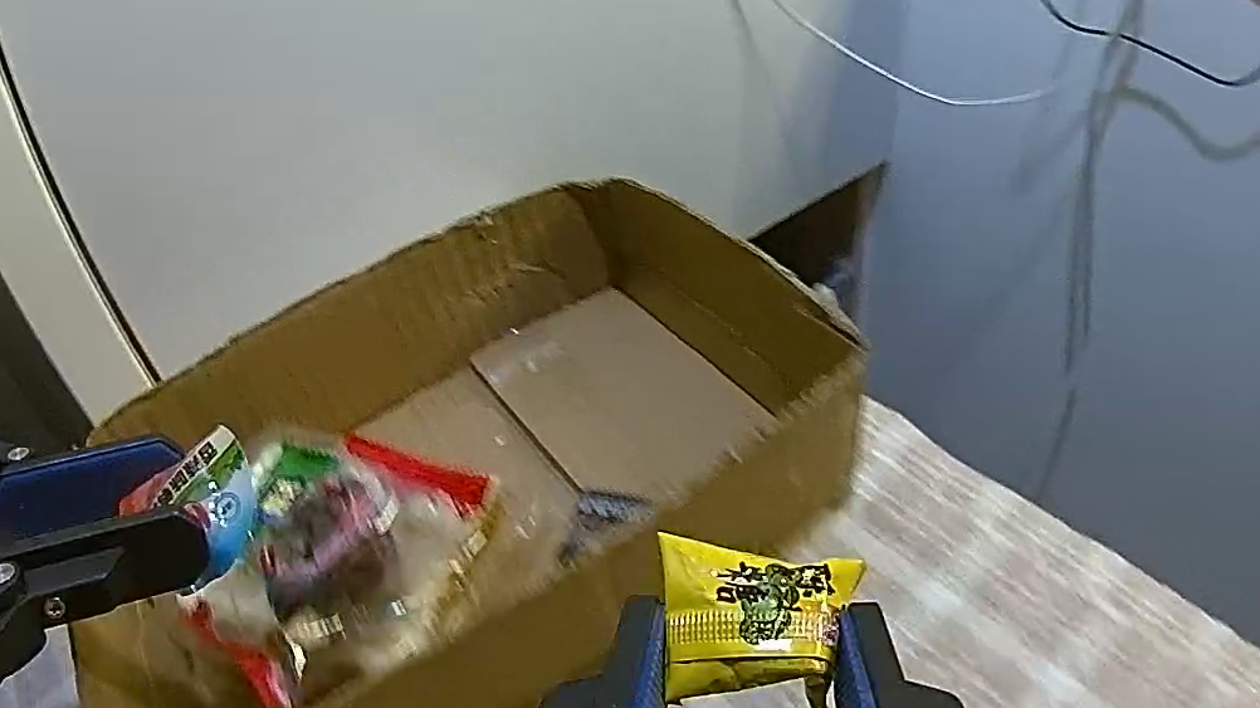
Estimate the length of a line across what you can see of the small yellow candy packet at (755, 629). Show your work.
Real size ≈ 2.5 cm
Edges: (667, 617), (836, 640)
Size in pixels = sqrt((836 - 667)^2 + (640 - 617)^2) = 171 px
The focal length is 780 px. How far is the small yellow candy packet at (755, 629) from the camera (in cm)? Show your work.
Distance from the camera = focal length * real size / size in pixels = 780 * 2.5 / 171 = 11.4 cm
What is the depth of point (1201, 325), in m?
0.553
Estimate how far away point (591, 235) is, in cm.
33.3
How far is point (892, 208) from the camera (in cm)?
73.7
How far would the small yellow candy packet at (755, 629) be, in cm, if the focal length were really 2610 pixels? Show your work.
Distance from the camera = focal length * real size / size in pixels = 2610 * 2.5 / 171 = 38.2 cm
